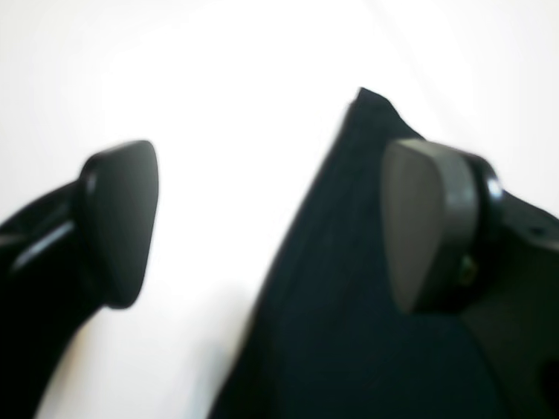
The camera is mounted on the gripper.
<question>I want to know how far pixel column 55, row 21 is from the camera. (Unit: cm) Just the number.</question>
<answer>22.2</answer>
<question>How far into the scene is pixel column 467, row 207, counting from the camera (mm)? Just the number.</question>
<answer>73</answer>
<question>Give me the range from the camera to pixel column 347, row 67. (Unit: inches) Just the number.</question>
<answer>10.6</answer>
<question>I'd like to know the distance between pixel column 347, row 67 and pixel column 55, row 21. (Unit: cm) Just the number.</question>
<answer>18.0</answer>
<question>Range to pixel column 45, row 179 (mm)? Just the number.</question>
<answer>196</answer>
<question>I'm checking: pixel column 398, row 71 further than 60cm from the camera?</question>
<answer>no</answer>
